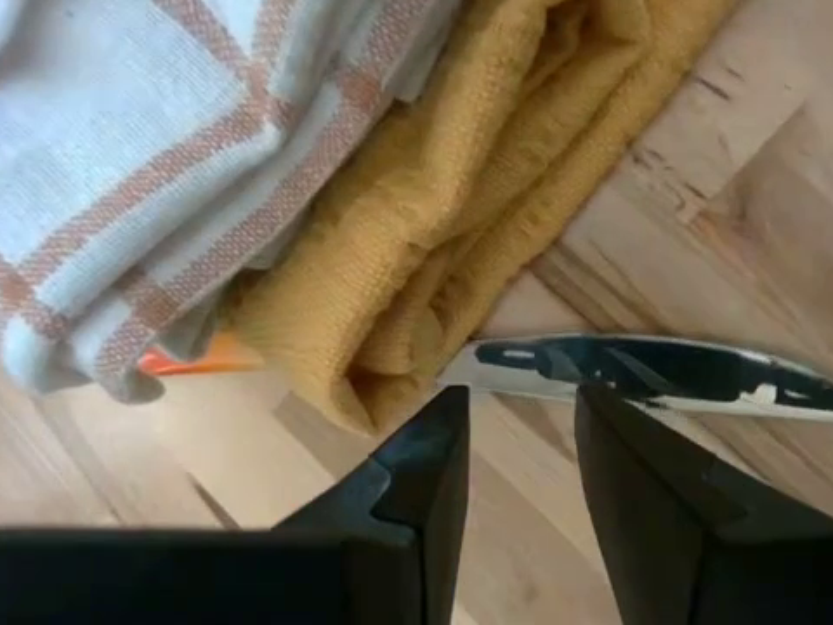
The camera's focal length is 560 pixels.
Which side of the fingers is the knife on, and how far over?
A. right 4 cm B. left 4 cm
A
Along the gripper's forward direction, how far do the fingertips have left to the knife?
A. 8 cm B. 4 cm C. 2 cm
B
